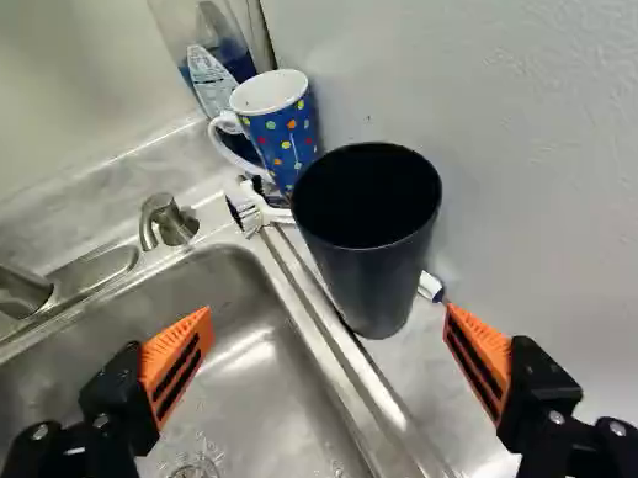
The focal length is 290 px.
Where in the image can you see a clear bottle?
(205,37)

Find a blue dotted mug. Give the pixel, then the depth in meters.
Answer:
(275, 126), 0.312 meters

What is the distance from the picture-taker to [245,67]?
0.349 metres

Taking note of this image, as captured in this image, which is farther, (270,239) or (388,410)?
(270,239)

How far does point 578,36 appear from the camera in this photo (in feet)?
0.334

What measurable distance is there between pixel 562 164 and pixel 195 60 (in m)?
0.362

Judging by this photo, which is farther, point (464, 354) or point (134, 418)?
point (464, 354)

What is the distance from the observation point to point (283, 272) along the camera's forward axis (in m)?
0.353

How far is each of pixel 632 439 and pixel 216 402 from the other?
1.670ft

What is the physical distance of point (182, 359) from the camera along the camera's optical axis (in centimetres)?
14.7

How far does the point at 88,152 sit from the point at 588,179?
1.702 feet

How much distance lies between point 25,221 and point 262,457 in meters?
0.462

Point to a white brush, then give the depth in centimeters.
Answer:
[250,206], 36.3 centimeters

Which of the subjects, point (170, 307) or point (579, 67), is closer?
point (579, 67)

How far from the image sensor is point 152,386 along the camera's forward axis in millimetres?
120

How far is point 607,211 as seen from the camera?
0.121 meters

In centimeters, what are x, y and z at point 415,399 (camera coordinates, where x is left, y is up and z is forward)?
(-8.3, -13.8, 24.6)

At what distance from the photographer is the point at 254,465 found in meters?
0.417

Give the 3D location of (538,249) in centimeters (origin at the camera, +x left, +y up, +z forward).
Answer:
(-12.5, -0.6, 16.3)

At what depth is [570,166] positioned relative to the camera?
126 mm

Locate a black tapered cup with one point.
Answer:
[370, 242]
